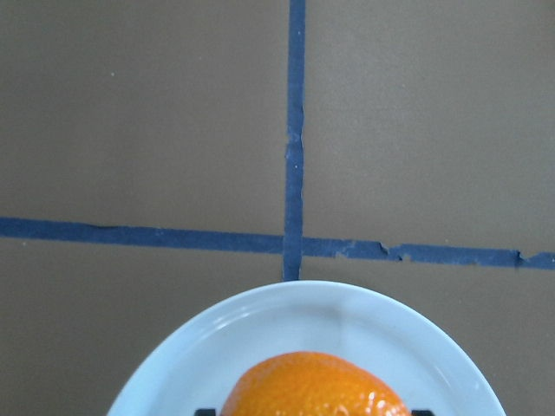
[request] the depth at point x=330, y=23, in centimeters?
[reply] 24.7 centimeters
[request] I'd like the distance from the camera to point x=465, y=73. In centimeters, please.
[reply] 24.8 centimeters
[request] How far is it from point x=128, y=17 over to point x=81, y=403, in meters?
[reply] 0.208 meters
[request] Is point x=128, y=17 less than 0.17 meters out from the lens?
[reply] no
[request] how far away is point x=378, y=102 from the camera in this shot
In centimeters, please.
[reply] 23.7 centimeters
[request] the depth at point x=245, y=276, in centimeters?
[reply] 20.4 centimeters
